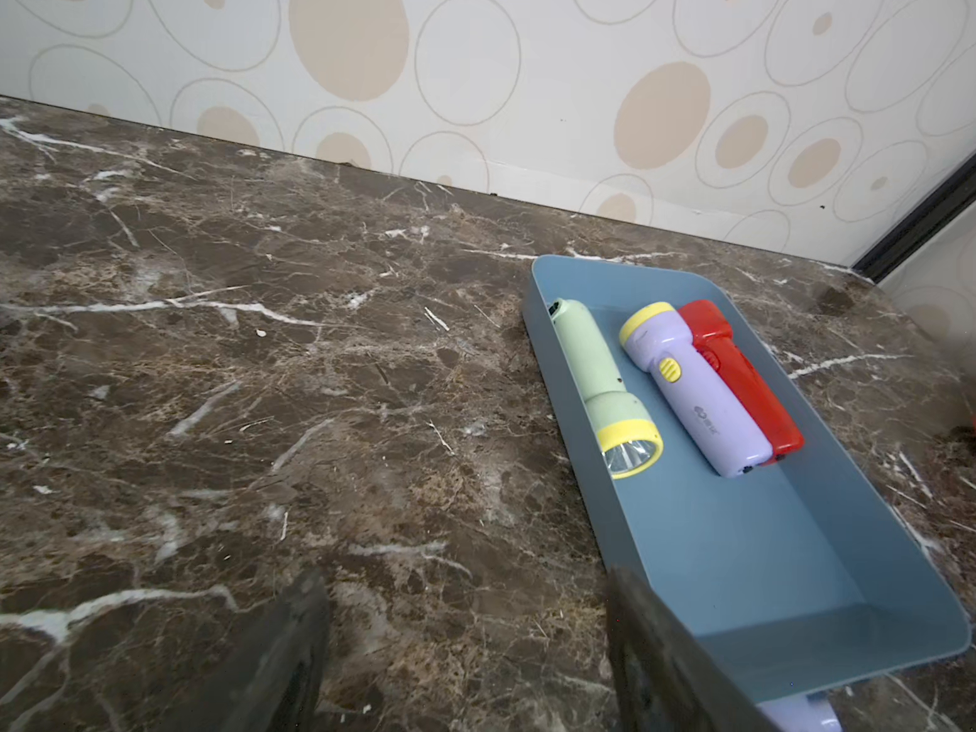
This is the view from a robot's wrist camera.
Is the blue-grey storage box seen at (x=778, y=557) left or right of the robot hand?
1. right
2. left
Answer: 1.
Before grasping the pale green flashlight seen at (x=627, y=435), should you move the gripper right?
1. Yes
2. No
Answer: 1.
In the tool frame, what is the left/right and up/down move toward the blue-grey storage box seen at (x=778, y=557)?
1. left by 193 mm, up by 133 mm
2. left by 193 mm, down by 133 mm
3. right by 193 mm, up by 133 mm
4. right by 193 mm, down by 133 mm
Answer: 4.
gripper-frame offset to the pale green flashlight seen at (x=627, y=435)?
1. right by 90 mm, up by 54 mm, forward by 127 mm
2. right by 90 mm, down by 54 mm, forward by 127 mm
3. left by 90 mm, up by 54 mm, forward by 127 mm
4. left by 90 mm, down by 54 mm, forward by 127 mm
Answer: 2.
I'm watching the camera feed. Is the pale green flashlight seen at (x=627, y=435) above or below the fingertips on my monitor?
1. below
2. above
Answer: 2.
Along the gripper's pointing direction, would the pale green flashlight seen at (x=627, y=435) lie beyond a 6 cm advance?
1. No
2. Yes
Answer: 2.
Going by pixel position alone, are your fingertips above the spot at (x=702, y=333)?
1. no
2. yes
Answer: 1.
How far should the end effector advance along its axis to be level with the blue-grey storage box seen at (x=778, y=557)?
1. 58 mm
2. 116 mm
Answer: 2.
